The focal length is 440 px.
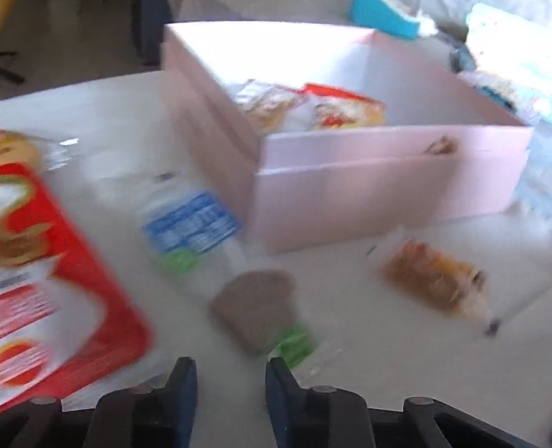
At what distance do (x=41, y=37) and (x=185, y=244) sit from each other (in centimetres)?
262.6

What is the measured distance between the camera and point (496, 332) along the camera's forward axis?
20.5 centimetres

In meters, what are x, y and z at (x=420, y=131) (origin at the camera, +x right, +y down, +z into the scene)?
(0.074, -0.048, 0.215)

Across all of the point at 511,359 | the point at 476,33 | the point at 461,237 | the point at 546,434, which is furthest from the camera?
the point at 476,33

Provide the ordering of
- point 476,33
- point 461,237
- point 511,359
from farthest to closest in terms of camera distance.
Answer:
point 476,33, point 461,237, point 511,359

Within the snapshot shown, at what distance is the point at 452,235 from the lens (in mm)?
262

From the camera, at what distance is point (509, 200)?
308 mm

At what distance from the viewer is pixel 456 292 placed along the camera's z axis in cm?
21.0

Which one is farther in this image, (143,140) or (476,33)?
(476,33)

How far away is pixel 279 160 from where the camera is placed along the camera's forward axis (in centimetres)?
19.1

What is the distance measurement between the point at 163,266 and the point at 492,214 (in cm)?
22.5

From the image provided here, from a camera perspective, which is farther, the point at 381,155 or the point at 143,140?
the point at 143,140

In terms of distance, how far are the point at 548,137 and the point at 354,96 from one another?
46.6 cm

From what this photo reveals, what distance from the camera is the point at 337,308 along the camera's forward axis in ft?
0.663

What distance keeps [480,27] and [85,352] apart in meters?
1.087

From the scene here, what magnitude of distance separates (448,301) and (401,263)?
3.2 cm

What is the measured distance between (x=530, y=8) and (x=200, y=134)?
1.123 meters

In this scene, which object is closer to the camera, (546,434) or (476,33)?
(546,434)

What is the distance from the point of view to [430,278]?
0.213 meters

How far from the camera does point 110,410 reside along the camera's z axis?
8.2 centimetres

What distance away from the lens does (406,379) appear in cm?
17.6

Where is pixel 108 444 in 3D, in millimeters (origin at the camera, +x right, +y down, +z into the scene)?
(-30, 40, 69)

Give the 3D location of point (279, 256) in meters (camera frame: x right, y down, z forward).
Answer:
(0.002, 0.016, 0.223)
